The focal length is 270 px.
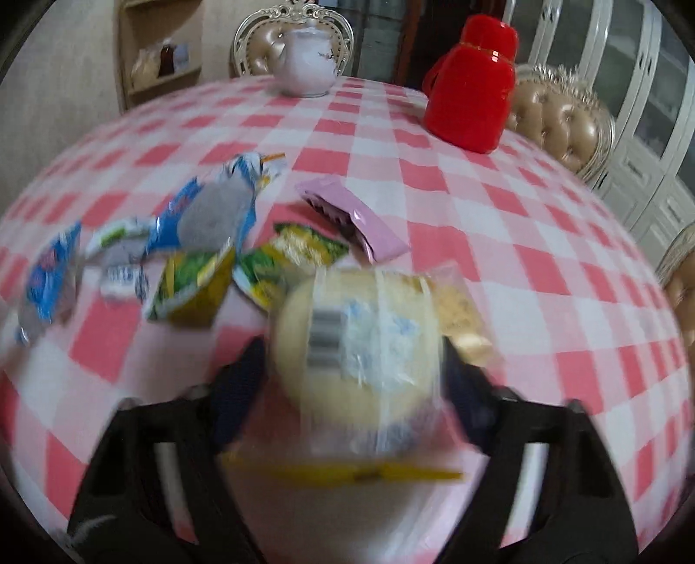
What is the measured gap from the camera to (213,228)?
5.33 inches

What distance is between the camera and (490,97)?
28.9 centimetres

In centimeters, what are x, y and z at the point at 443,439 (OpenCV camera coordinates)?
(4.4, 8.2, 10.5)

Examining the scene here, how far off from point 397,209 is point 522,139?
0.59 meters

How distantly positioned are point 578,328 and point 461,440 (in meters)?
0.15

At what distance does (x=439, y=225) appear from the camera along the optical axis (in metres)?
0.21

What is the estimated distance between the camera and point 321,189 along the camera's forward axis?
0.587 ft

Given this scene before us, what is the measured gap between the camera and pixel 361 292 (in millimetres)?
103

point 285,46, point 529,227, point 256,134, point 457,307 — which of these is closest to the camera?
point 457,307

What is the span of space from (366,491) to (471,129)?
43.0 cm

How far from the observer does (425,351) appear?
93 mm

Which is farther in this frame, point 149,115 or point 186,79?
point 186,79

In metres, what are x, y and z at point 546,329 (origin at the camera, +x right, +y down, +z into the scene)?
(0.143, 0.044, 0.156)

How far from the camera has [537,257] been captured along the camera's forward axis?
0.21 m

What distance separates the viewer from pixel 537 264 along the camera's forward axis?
0.20 meters

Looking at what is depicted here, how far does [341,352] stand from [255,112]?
0.41 m

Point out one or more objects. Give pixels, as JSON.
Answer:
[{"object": "yellow strip", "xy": [347, 473]}, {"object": "clear-wrapped bread bun", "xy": [360, 334]}]

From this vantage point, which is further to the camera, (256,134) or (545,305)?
(256,134)
